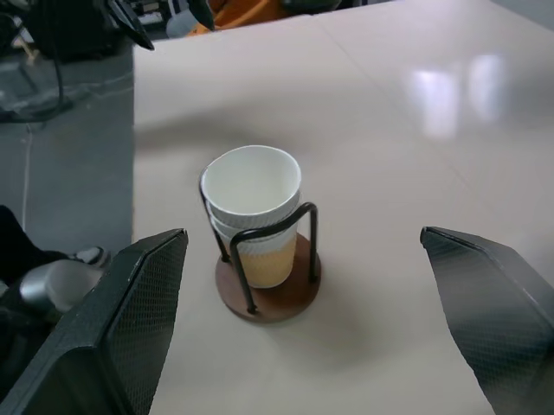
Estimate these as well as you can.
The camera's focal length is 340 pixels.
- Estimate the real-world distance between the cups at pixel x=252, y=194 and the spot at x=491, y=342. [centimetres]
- ~19.5 cm
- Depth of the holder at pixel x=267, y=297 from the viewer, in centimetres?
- ~31.1 cm
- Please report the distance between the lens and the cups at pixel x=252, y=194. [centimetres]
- ~25.3 cm
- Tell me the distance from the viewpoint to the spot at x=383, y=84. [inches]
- ~21.3 in
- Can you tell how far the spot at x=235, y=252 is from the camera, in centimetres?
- ~24.3 cm
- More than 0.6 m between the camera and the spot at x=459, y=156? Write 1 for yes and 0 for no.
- 0
